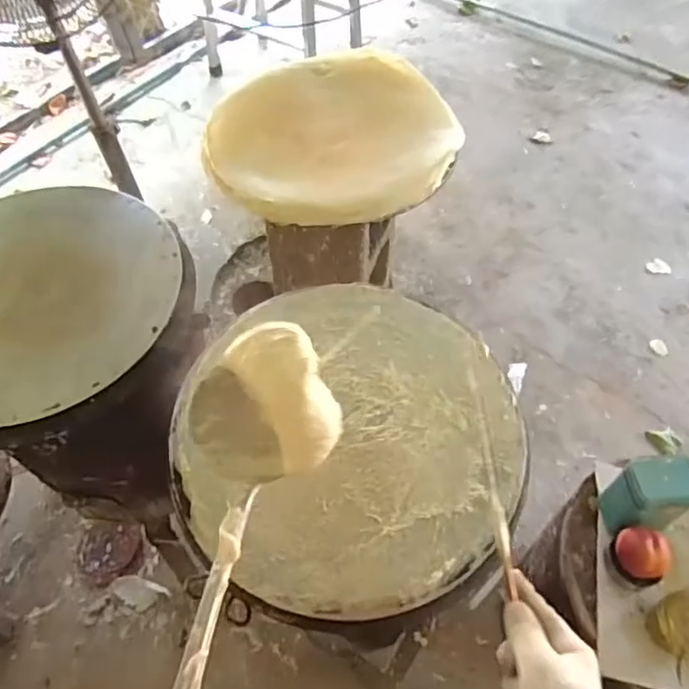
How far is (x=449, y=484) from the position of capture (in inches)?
25.16

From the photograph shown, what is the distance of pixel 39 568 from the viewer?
1.40 meters

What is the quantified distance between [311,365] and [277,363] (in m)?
0.03

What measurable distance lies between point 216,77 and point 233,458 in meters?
2.46

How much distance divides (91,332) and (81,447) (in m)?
0.25

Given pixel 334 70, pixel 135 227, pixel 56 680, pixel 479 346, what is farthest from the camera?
pixel 56 680

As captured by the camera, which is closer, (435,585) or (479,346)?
(435,585)

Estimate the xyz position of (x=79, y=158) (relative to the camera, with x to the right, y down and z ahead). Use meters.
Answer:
(-1.030, -0.723, 2.278)

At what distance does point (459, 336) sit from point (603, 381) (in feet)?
3.53

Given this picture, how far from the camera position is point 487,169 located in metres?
2.14

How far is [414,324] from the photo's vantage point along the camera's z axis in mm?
746

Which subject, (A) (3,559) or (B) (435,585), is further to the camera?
(A) (3,559)

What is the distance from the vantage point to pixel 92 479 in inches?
37.40

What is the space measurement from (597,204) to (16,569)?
193.7cm

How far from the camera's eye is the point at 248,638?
1.30 m

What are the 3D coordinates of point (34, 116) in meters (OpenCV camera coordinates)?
(-1.304, -0.961, 2.456)

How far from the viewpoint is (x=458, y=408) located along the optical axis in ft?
2.23

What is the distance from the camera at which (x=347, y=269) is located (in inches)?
39.44

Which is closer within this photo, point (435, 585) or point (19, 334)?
point (435, 585)

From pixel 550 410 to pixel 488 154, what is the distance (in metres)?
1.02

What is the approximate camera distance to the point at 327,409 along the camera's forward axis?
44.4 centimetres

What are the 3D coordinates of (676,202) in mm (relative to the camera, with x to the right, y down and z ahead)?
(1119, -480, 1968)

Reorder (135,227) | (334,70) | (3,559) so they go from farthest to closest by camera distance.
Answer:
(3,559) > (334,70) > (135,227)
